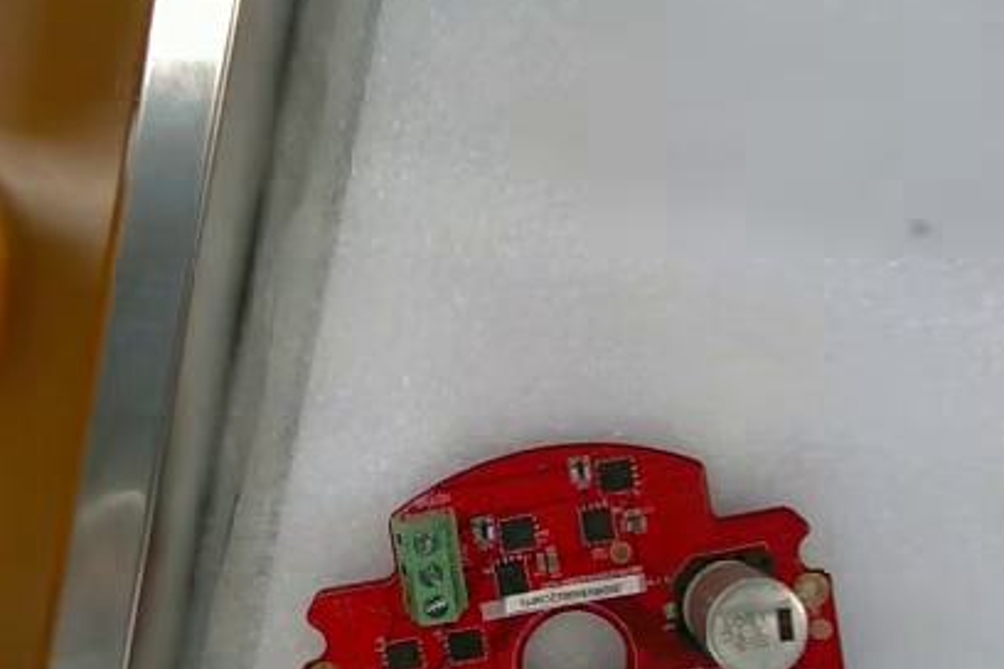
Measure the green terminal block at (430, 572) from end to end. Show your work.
Actual size ~ 1.8 cm
Endpoints: (422, 514), (438, 624)
Size in the image = sqrt((438 - 422)**2 + (624 - 514)**2) = 111 px
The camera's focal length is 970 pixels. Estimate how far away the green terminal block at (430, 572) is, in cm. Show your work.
Distance from the camera = focal length * actual size / size in the image = 970 * 1.8 / 111 = 15.7 cm
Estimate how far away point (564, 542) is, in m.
0.163
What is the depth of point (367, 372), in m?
0.161
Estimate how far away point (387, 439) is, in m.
0.163
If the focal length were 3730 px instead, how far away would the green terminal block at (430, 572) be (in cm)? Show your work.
Distance from the camera = focal length * actual size / size in the image = 3730 * 1.8 / 111 = 60.5 cm
